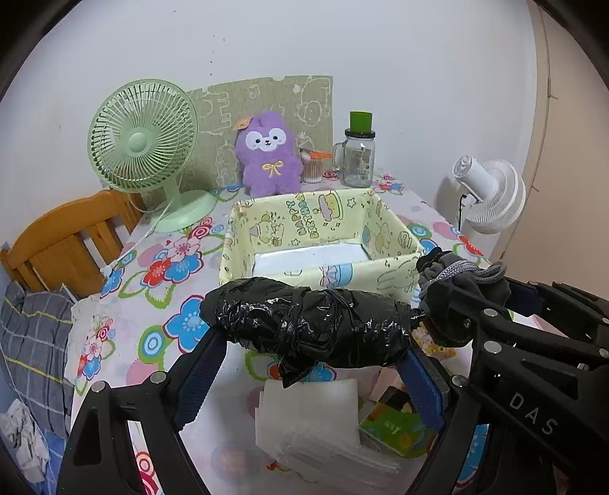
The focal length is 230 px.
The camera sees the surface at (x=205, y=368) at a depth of 8.4 cm.
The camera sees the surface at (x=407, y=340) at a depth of 9.5 cm.
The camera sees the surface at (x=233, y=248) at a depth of 23.5 cm.
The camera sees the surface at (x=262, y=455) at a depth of 15.8 cm.
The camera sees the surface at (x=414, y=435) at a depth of 14.2 cm.
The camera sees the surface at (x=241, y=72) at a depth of 39.9 cm.
